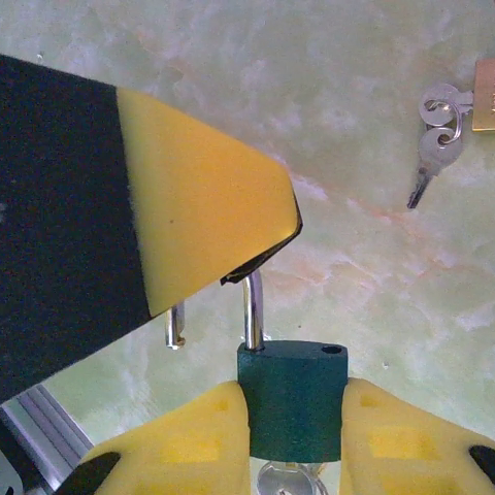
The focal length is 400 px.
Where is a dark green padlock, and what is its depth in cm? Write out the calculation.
Location: (294, 381)
Edges: (237, 366), (347, 376)
Apparent span = sqrt((347 - 237)^2 + (376 - 366)^2) = 110 px
Actual span ≈ 2.4 cm
Distance from the camera = focal length * actual span / apparent span = 400 * 2.4 / 110 = 8.7 cm
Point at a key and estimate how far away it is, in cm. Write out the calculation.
Location: (435, 110)
Edges: (436, 84), (453, 118)
Apparent span = sqrt((453 - 436)^2 + (118 - 84)^2) = 38 px
Actual span ≈ 1.5 cm
Distance from the camera = focal length * actual span / apparent span = 400 * 1.5 / 38 = 15.8 cm
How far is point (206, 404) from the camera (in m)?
0.081
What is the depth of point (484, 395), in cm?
14.6
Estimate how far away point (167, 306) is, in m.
0.062
